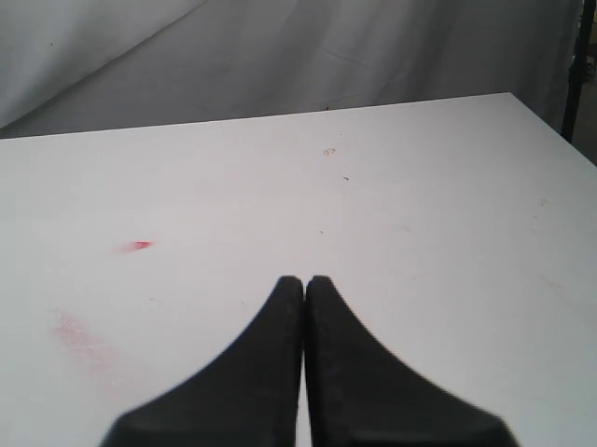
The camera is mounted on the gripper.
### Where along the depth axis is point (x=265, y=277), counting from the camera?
about 38.1cm

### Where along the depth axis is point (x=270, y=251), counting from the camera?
about 40.8cm

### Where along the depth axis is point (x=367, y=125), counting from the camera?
about 61.1cm

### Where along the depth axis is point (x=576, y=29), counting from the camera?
about 85.2cm

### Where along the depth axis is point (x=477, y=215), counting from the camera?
about 42.9cm

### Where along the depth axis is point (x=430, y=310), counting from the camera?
about 33.9cm

